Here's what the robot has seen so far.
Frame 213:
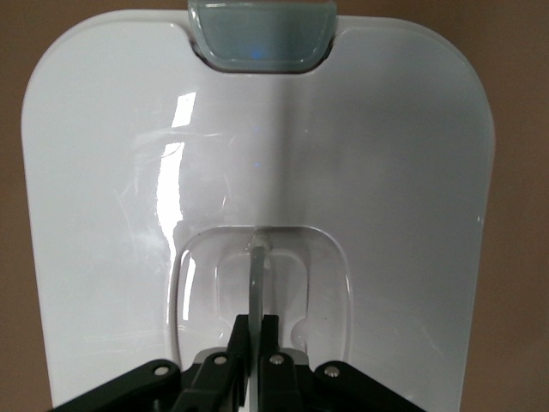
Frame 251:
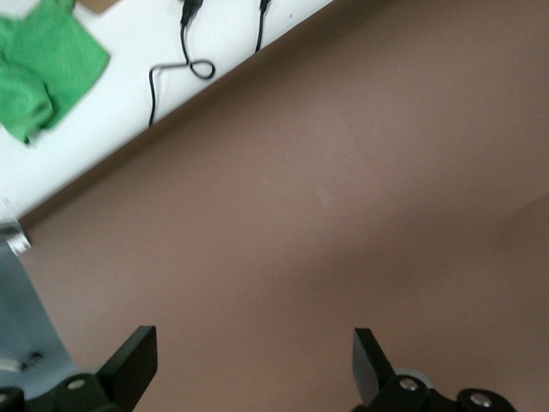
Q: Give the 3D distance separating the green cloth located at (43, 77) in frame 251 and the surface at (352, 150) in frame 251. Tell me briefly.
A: Estimated: 20.3 inches.
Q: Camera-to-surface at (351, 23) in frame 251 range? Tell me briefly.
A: Close to 20.0 inches.
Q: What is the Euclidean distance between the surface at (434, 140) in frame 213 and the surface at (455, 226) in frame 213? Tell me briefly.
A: About 1.9 inches.
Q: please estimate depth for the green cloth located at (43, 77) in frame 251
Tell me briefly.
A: Looks like 21.2 inches.
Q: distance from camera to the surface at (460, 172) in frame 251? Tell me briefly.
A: The depth is 20.0 inches.
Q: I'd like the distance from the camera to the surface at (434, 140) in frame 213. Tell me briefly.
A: Roughly 6.7 inches.
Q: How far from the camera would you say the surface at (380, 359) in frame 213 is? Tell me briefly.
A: Maybe 7.7 inches.
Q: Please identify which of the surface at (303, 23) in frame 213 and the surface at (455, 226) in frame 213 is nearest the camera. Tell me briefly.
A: That's the surface at (303, 23) in frame 213.
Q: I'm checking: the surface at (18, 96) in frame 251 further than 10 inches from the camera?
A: yes
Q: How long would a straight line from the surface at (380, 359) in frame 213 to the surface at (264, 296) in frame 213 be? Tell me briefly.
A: 3.2 inches or so.
